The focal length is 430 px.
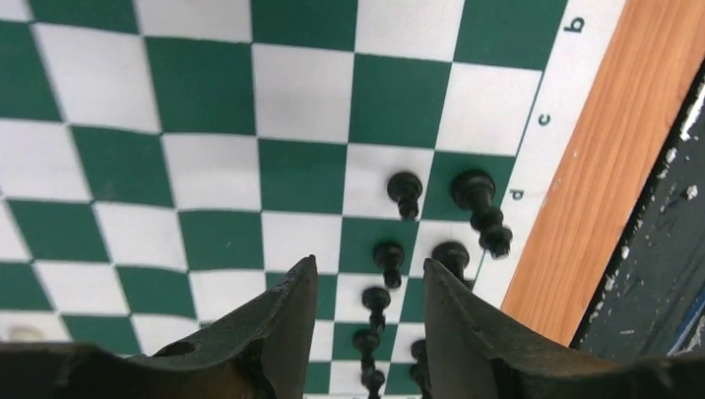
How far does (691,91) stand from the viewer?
0.170m

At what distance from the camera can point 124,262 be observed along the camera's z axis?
0.697 ft

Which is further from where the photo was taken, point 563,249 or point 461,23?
point 563,249

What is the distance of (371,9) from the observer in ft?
0.493

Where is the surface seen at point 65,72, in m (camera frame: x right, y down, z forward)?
(-0.104, -0.046, 0.161)

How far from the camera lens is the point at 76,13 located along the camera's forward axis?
150 mm

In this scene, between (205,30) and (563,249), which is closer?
(205,30)

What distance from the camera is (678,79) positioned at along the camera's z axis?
0.166m

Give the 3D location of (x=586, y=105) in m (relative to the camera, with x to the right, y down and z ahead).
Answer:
(0.097, -0.039, 0.172)

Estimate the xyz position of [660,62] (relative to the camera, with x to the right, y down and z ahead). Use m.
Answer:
(0.121, -0.054, 0.163)

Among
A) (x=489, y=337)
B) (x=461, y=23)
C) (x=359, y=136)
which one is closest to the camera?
(x=489, y=337)

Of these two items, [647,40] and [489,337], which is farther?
[647,40]

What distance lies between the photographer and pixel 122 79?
0.535 ft

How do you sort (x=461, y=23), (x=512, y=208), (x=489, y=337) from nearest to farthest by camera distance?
1. (x=489, y=337)
2. (x=461, y=23)
3. (x=512, y=208)

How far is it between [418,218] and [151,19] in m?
0.133

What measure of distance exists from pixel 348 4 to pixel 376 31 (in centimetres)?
1.3

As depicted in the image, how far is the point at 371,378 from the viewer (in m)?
0.264

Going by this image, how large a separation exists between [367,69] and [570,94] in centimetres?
8.2

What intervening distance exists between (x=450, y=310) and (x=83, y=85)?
15.5 centimetres

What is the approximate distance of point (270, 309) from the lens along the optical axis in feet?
0.311

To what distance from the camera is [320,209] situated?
0.197 metres

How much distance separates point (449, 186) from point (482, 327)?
113 millimetres

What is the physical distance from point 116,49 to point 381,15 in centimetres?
9.5
